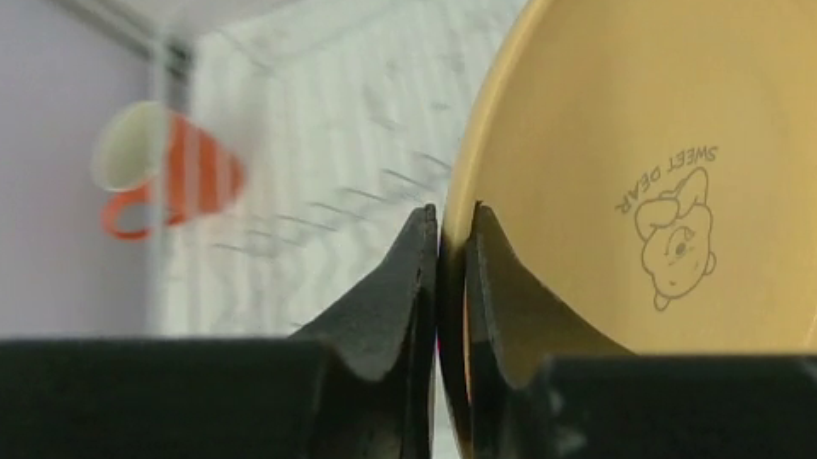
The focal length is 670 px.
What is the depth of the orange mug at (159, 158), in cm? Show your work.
Actual size ≈ 11.7 cm
Edges: (139, 102), (182, 222)
Apparent size = √((182 − 139)² + (222 − 102)²) = 127 px
Distance from the camera = focal length × actual size ÷ apparent size = 670 × 11.7 ÷ 127 = 61.7 cm
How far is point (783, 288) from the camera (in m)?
0.22
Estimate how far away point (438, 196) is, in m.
0.53
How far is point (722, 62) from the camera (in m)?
0.20
